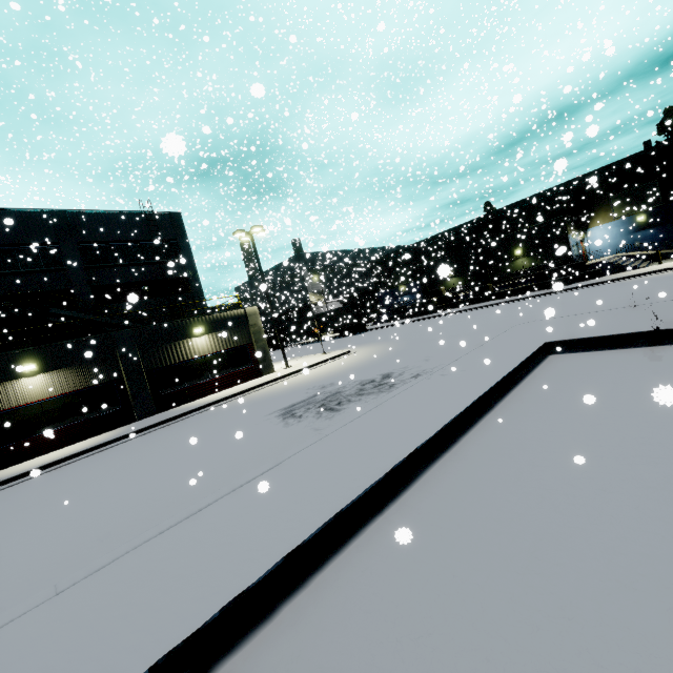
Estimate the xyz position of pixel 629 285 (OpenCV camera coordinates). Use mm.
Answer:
(18943, -3299, 21766)

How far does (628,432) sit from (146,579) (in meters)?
7.52

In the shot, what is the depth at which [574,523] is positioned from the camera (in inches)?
157

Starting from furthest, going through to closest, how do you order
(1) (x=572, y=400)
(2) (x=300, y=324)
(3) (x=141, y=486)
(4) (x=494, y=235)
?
(2) (x=300, y=324) > (4) (x=494, y=235) > (3) (x=141, y=486) > (1) (x=572, y=400)

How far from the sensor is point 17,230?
2216cm

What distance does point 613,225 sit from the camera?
119 ft

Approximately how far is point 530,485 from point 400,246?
78357 mm

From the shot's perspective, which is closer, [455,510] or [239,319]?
[455,510]

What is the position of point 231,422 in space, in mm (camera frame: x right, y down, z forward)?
(-4059, 3325, 13055)

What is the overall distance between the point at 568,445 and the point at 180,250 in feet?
99.5

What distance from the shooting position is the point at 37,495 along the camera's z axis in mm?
10195

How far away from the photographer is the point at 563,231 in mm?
32531

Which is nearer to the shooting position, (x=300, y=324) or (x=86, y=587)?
(x=86, y=587)

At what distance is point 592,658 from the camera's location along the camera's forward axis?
2.61m

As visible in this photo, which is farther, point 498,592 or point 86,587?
point 86,587

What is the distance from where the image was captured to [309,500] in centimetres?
518

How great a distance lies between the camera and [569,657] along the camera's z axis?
2.66 metres

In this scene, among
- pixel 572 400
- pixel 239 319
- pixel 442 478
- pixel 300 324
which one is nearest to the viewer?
pixel 442 478

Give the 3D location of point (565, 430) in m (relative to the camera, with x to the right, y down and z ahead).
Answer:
(4.20, 1.73, 6.18)

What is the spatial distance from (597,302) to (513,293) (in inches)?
958

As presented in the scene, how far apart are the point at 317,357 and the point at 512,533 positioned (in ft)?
74.4

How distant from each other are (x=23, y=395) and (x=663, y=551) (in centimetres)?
2144

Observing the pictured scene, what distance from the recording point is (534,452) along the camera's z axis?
5715 millimetres
